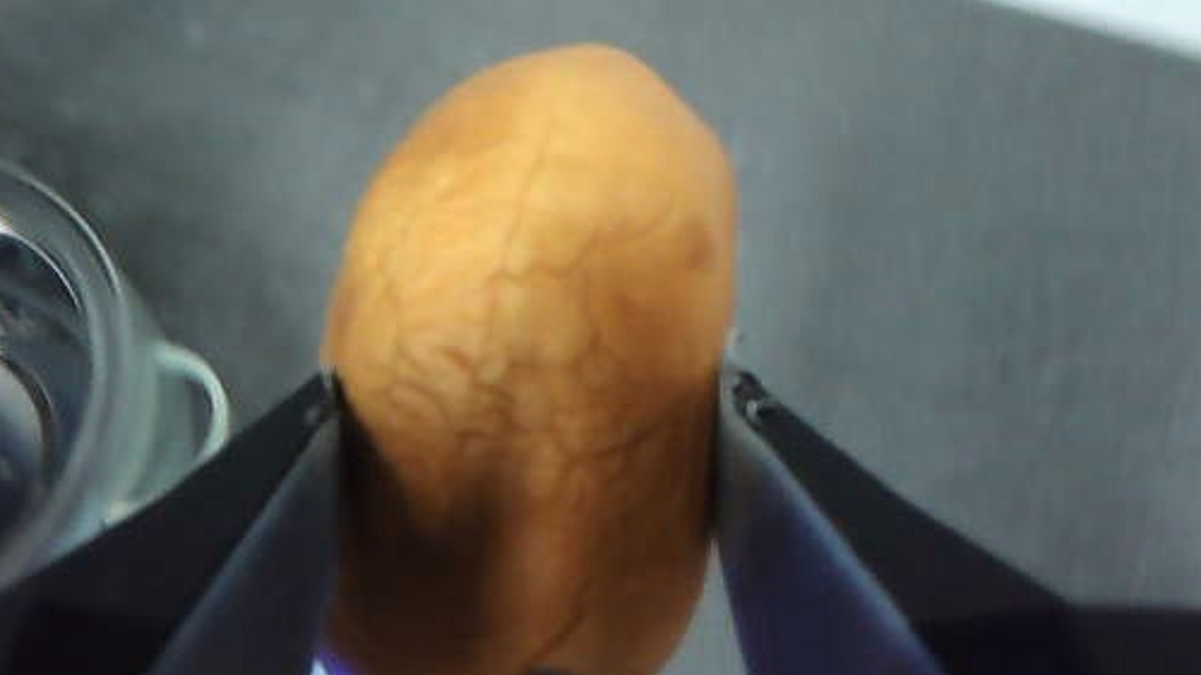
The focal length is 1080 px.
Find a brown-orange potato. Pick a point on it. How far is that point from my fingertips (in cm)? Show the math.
Where the fingertips would meet: at (530, 397), depth: about 13.4 cm
Brown-orange potato: at (529, 323), depth: about 11.0 cm
Forward = object depth - fingertip depth = 11.0 - 13.4 = -2.4 cm
Right of the fingertips: about 0.0 cm
Down from the fingertips: about -1.2 cm
Straight-line distance = sqrt(forward^2 + right^2 + down^2) = sqrt((-2.4)^2 + 0.0^2 + (-1.2)^2) = 2.7 cm
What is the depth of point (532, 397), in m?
0.109
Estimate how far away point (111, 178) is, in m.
0.619
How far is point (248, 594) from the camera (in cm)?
9.3
